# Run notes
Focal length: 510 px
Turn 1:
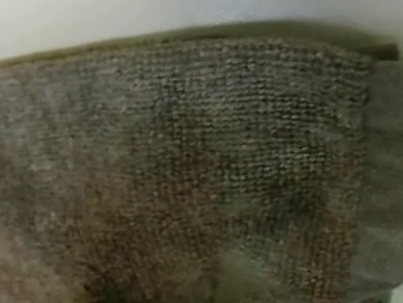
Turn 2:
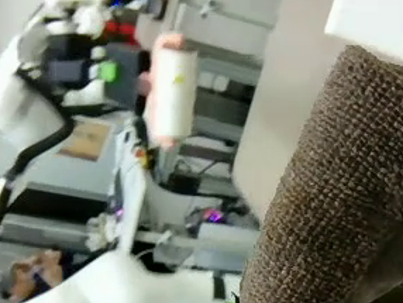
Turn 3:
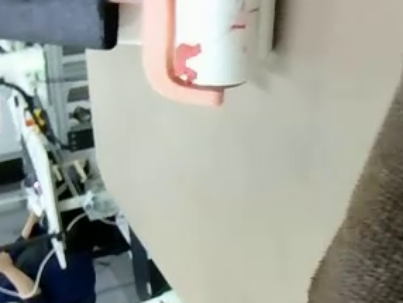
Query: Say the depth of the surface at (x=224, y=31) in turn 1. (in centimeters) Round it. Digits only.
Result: 12
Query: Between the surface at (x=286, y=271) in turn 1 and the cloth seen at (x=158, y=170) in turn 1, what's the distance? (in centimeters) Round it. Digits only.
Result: 4
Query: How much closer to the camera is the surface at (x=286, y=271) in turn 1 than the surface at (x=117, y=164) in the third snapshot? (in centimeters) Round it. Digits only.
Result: 56
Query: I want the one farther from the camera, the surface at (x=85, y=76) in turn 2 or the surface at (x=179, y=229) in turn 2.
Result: surface at (x=179, y=229) in turn 2
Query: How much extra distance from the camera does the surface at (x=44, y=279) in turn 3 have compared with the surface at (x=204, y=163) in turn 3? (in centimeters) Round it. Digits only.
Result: 205
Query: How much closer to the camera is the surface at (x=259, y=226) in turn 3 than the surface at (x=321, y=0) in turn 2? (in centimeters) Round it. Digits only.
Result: 42
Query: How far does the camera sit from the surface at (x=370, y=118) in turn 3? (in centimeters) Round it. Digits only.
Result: 24
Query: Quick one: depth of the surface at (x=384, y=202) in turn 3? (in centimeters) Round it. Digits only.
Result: 13
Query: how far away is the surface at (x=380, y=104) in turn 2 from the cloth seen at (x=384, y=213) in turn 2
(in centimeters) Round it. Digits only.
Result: 2
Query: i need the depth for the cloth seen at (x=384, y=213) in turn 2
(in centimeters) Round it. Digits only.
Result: 10
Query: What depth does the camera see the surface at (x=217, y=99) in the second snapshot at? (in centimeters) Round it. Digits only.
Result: 260
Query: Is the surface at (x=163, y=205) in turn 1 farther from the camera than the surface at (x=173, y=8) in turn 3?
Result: Nope.
